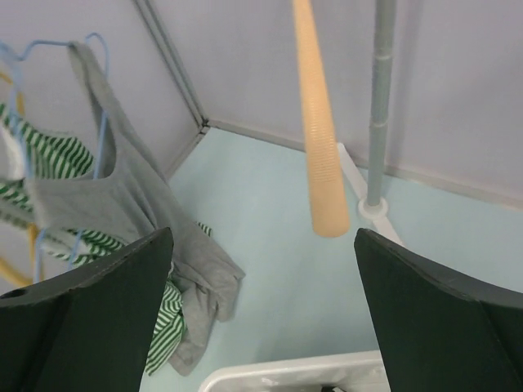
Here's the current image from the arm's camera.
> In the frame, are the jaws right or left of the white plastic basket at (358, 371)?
left
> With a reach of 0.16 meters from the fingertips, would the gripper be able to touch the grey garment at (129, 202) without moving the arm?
no
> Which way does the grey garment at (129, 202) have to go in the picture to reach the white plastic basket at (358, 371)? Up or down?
down
